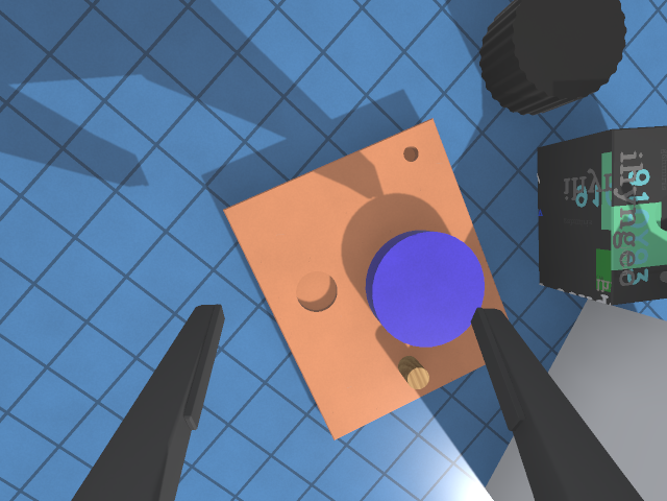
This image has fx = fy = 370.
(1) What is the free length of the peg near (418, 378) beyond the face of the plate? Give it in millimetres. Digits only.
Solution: 13
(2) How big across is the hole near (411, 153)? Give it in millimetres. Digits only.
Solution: 7
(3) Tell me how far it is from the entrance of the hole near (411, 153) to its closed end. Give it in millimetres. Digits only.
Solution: 4
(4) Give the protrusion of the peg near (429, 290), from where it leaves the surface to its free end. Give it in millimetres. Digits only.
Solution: 13
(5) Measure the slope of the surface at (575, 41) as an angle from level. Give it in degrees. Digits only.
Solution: 0
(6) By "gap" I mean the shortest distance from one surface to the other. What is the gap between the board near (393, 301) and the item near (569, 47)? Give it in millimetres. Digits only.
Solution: 34
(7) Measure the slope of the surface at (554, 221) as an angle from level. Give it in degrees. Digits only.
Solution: 90
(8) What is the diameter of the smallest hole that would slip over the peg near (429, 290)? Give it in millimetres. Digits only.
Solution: 48
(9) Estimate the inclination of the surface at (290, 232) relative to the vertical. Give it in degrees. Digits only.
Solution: 90
